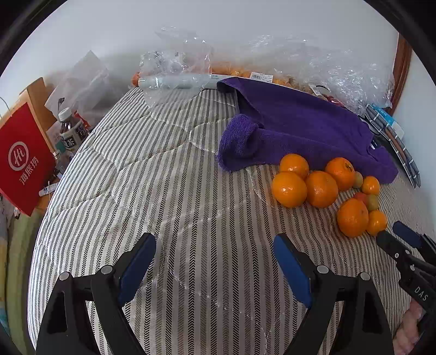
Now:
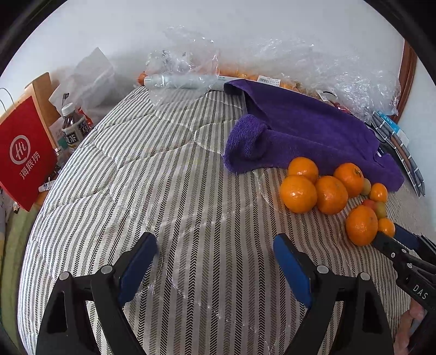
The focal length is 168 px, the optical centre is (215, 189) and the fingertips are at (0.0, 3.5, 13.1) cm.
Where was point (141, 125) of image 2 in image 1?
[137, 127]
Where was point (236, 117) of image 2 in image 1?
[229, 115]
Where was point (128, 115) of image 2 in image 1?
[125, 117]
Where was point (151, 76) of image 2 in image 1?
[145, 77]
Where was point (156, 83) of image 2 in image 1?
[150, 85]
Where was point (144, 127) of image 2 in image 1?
[141, 129]
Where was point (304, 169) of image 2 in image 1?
[295, 166]
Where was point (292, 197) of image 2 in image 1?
[283, 192]
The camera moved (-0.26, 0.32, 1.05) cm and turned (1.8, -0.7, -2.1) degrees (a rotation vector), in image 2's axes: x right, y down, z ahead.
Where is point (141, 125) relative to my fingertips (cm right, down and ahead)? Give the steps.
Match in image 1: (137, 127)
Lens distortion: too large to triangulate
Depth ≈ 21.4 cm
Right of the camera ≈ -10.8 cm
Down from the camera ≈ -9.2 cm
From the fingertips = (right, down, depth) - fingertips = (-10.8, -9.2, 21.4) - (0.0, 3.5, 13.1) = (-10.8, -12.7, 8.3) cm
Between the fingers? no
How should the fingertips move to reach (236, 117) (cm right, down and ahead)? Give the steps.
Match in image 1: (229, 115)
Lens distortion: small
With the camera's turn undone = (229, 115) rotated by (-1.8, 0.7, 2.1) degrees = (233, 122)
Parallax in y = 122 - 117 = 5 px, too small to triangulate
Depth ≈ 24.4 cm
Right of the camera ≈ 3.3 cm
Down from the camera ≈ -11.2 cm
From the fingertips = (right, down, depth) - fingertips = (3.3, -11.2, 24.4) - (0.0, 3.5, 13.1) = (3.3, -14.7, 11.3) cm
Between the fingers? no
